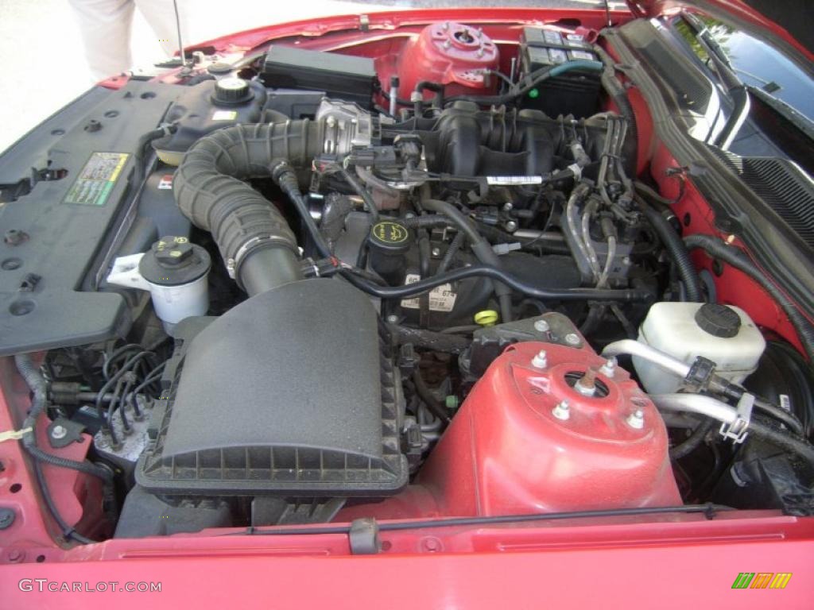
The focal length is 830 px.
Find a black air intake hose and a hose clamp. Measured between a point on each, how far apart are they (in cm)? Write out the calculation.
Black air intake hose: at (243, 205), depth ~ 131.6 cm
Hose clamp: at (247, 249), depth ~ 124.7 cm
Difference in the image plane ~ 7.7 cm
Depth difference = 131.6 - 124.7 = 6.9 cm
Straight-line distance = sqrt(difference in the image plane**2 + depth difference**2) = sqrt(7.7**2 + 6.9**2) = 10.3 cm
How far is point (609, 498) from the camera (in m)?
1.033
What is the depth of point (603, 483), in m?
1.020
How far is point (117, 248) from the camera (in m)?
1.341
